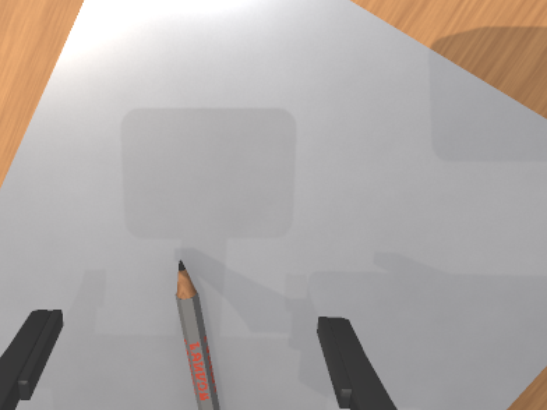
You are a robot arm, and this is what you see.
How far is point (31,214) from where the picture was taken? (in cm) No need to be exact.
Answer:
20 cm.
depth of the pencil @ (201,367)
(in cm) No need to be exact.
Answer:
22 cm.
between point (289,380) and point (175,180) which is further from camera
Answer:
Point (289,380).
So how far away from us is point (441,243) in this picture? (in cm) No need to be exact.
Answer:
22 cm.
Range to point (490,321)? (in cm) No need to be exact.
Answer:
24 cm.
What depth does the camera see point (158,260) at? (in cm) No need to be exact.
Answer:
21 cm.
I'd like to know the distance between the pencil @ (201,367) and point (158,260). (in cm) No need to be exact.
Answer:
5 cm.
